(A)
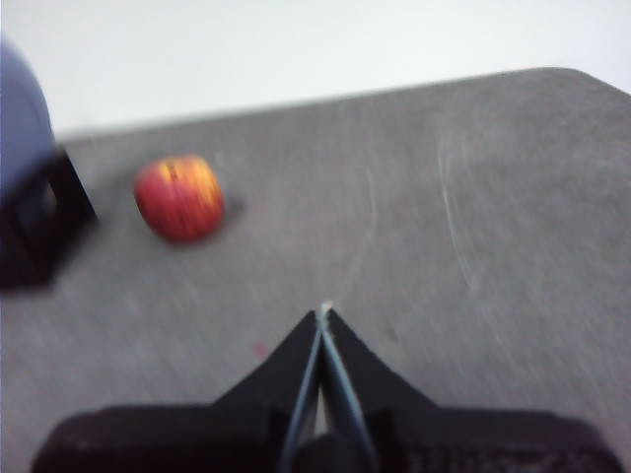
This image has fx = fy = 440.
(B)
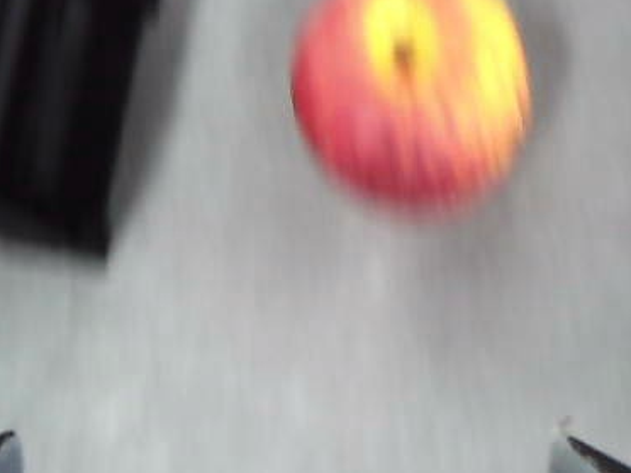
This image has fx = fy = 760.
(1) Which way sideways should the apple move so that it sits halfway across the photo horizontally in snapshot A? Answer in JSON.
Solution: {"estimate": "right"}
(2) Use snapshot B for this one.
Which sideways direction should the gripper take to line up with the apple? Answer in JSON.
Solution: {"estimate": "right"}
